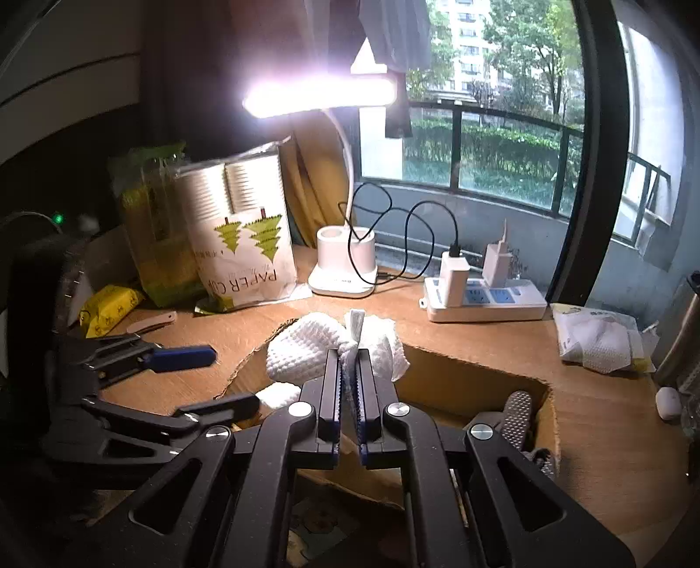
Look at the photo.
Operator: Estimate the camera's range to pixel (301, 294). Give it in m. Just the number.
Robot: 0.405
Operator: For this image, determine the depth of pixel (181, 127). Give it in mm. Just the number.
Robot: 369
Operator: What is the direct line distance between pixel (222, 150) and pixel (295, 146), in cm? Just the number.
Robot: 13.0
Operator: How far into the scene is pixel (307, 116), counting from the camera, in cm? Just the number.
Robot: 34.1
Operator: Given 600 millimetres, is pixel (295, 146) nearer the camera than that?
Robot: yes
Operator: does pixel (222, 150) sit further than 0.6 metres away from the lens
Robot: no
